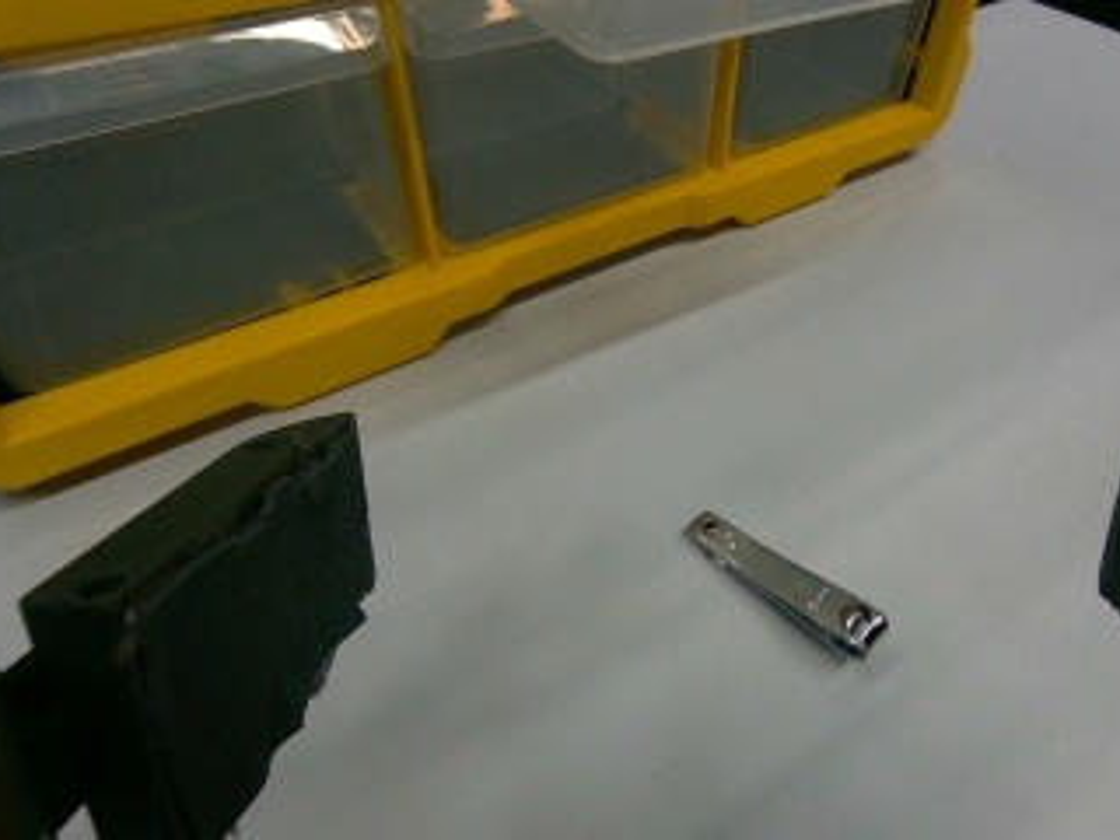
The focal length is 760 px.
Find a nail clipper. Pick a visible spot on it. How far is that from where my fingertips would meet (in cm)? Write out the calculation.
Where the fingertips would meet: pixel (729, 471), depth ≈ 11.4 cm
Nail clipper: pixel (782, 582), depth ≈ 19.5 cm
Forward = object depth − fingertip depth = 19.5 − 11.4 = 8.1 cm
Right of the fingertips ≈ 2.0 cm
Down from the fingertips ≈ 3.4 cm
Distance = √(forward² + right² + down²) = √(8.1² + 2.0² + 3.4²) = 9.0 cm
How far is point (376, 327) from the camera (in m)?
0.233
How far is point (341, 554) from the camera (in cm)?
8.4
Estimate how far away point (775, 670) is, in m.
0.186
